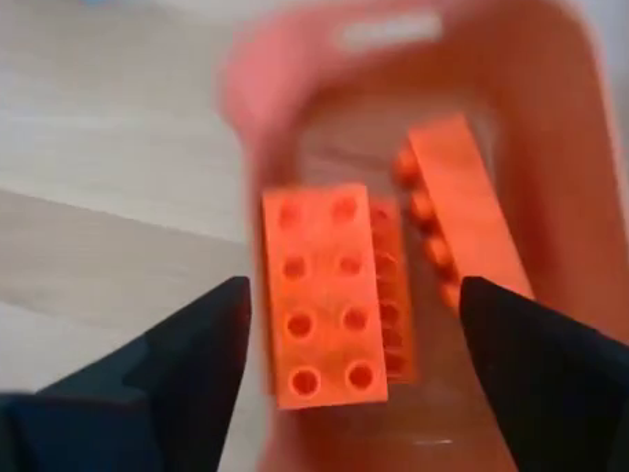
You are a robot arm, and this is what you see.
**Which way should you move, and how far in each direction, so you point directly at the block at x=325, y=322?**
0.4 in left, 0.8 in down

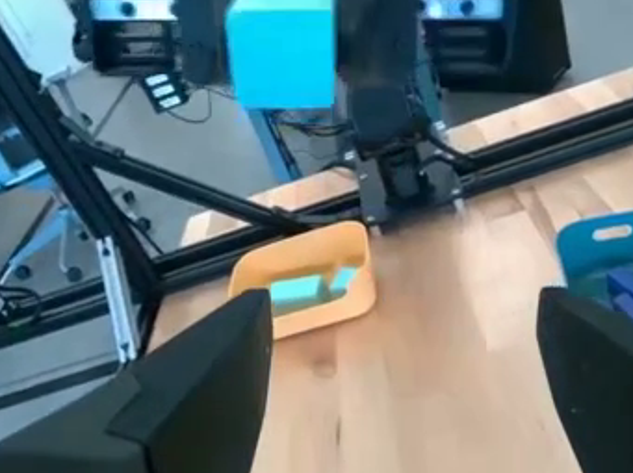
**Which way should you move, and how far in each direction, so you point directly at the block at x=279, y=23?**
1.4 in left, 1.8 in up

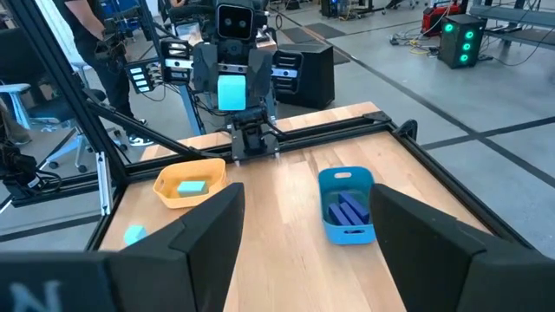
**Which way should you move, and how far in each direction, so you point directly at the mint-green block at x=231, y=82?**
2.4 in left, 0.8 in up

